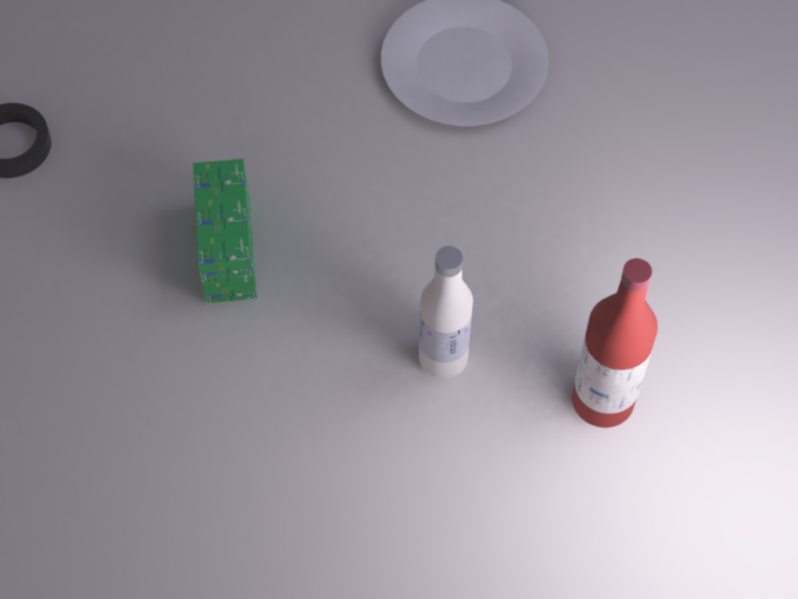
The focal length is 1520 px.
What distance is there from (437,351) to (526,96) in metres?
0.434

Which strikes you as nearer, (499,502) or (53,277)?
(499,502)

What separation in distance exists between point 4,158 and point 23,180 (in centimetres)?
4.6

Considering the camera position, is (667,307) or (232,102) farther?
(232,102)

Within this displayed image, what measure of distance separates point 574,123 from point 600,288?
0.255 metres

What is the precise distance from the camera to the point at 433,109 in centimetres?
203.3

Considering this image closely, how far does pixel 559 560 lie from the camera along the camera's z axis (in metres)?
1.733

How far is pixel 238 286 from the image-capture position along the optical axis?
1872 mm

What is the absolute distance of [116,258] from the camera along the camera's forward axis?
1932 mm

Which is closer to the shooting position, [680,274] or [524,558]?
[524,558]

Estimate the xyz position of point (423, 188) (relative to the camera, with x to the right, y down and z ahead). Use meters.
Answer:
(0.032, -0.145, 1.986)

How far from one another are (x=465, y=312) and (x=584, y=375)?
155mm

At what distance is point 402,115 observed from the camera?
80.49 inches

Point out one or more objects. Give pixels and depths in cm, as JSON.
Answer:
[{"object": "bottle", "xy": [616, 350], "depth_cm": 165.2}]

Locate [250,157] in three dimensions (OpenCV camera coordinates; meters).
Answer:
(-0.196, -0.187, 2.009)

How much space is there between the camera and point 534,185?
198.8 centimetres

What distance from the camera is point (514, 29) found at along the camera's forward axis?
6.900 feet

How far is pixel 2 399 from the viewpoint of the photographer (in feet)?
6.013
